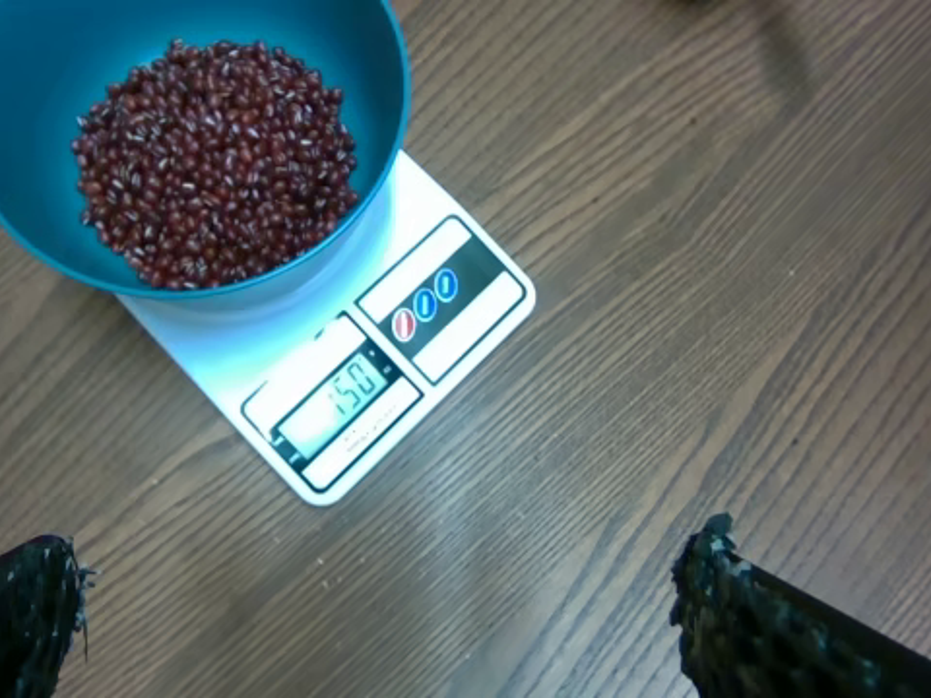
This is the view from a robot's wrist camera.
Prompt: lateral offset of the bright blue bowl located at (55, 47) from the gripper fingers?
(a) 141 millimetres to the right
(b) 141 millimetres to the left
Response: b

Prompt: lateral offset of the white scale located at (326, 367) from the gripper fingers?
(a) 27 millimetres to the right
(b) 27 millimetres to the left
Response: b

Prompt: Up or down, going by the wrist camera, to point the end effector at the bright blue bowl?
(a) down
(b) up
Response: b

Prompt: Is the white scale still farther away than 80 millimetres along the line the tool tip is pointing?
(a) Yes
(b) No
Response: a

Prompt: Looking at this photo, what's the depth of the bright blue bowl?
(a) 71 millimetres
(b) 513 millimetres
(c) 266 millimetres
(d) 138 millimetres
Response: c

